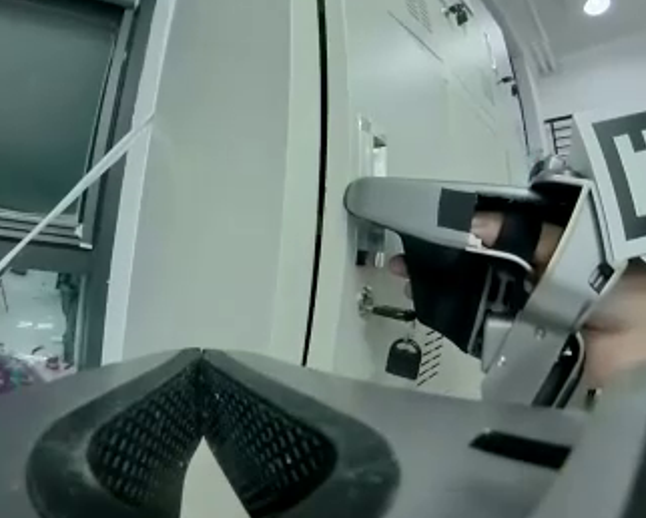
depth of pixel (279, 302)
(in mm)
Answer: 197
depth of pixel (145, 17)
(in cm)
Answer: 61.6
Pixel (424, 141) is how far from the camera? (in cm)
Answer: 33.5
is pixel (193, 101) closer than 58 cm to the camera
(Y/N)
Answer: Y
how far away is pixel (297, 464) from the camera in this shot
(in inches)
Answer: 3.0
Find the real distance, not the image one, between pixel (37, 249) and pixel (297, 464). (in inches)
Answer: 32.1
